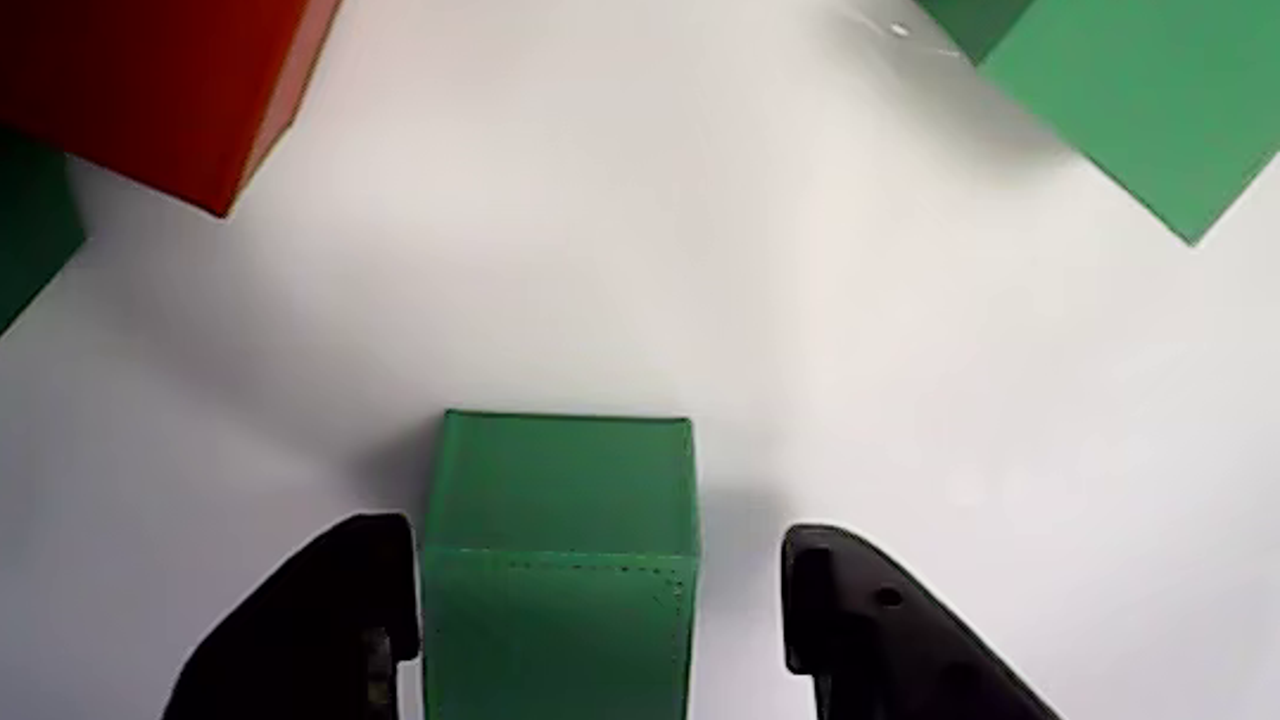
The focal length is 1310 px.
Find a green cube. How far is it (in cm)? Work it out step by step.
Position in the image: (559, 590)
Edge pixels: (420, 585), (695, 595)
Size in pixels = sqrt((695 - 420)^2 + (595 - 585)^2) = 275 px
Actual size: about 2.1 cm
Depth = focal length * actual size / size in pixels = 1310 * 2.1 / 275 = 10.0 cm
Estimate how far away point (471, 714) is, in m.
0.101
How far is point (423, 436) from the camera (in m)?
0.108
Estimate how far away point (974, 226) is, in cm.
10.0
